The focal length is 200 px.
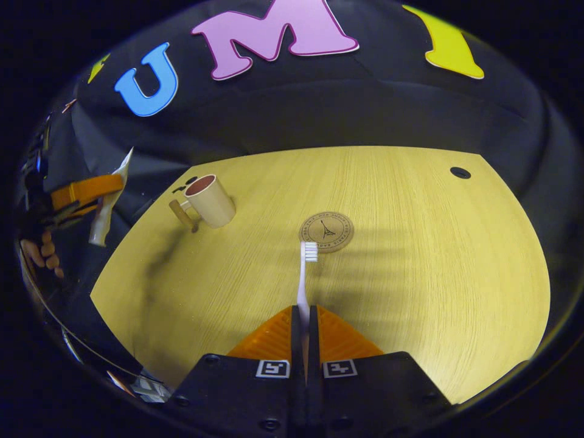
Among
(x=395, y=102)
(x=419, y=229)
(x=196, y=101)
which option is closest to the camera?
(x=419, y=229)

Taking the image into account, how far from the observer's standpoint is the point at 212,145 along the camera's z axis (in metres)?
0.586

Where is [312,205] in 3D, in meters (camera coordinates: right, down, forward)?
(0.040, -0.030, 0.372)

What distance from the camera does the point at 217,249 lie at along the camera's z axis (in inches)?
13.82

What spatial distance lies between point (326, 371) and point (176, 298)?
13.09 inches

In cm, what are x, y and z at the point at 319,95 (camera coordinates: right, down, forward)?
(6.1, -33.3, 37.7)

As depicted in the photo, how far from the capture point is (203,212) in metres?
0.366

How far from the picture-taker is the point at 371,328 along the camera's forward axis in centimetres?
18.4

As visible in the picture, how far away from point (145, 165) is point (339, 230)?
0.852 metres

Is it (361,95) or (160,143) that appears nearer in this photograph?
(361,95)

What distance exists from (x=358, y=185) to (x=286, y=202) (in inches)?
6.00

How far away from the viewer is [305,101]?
1.309 ft

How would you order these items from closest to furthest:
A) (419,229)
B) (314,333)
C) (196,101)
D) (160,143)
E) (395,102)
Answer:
1. (314,333)
2. (419,229)
3. (395,102)
4. (196,101)
5. (160,143)

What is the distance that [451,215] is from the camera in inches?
10.21

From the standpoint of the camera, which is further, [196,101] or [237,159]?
[237,159]

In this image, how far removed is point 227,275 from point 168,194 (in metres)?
0.526

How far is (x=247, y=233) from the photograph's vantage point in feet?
1.187

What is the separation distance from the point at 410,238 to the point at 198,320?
36.1 cm

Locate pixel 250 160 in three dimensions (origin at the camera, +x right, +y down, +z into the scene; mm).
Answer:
(-134, -215, 606)

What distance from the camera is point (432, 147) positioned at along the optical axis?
40.3 centimetres

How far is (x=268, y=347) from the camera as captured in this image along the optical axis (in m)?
0.084
